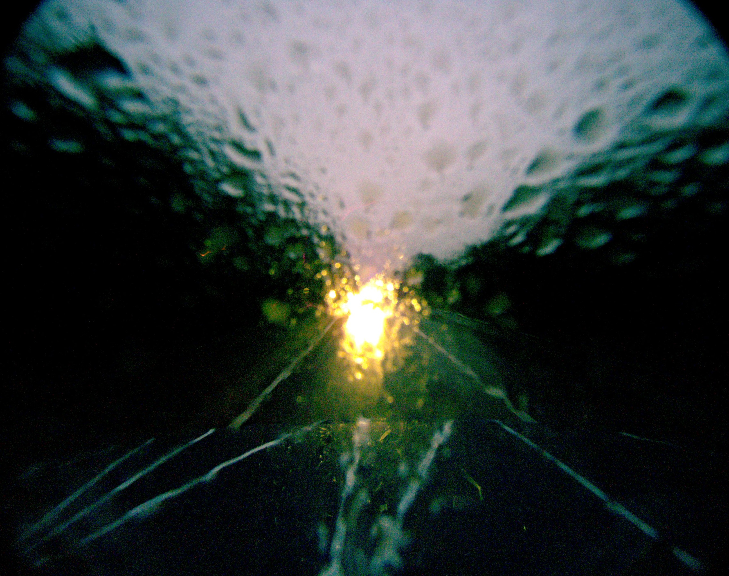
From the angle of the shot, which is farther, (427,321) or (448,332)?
(427,321)

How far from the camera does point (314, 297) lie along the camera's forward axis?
41.1 m

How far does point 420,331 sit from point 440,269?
4952 cm

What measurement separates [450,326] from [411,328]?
165 cm

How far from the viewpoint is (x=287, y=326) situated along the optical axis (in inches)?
505

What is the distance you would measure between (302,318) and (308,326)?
4.22 m

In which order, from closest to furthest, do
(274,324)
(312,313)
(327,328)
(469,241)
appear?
(327,328) < (274,324) < (312,313) < (469,241)

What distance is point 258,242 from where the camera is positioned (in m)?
20.2

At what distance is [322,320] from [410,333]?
6992 millimetres

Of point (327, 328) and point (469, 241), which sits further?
point (469, 241)

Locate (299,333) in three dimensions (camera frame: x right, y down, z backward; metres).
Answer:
(-2.75, 1.77, -10.60)

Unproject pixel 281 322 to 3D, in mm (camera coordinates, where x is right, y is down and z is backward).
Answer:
(-5066, 1863, -15300)

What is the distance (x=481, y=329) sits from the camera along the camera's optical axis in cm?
991

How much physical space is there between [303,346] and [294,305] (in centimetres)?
2621

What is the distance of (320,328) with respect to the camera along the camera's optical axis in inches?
453

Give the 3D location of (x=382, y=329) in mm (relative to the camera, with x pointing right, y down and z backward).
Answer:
(643, 1544, -10183)

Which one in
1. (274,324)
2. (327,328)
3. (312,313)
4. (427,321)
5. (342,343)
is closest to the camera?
(342,343)

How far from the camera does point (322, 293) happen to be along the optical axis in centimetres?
4705

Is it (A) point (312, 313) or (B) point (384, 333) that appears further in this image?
(A) point (312, 313)

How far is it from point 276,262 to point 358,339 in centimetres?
2668

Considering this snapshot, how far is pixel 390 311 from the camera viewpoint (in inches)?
719

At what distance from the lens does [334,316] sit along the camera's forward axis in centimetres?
1601

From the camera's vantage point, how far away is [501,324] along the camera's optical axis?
437 inches
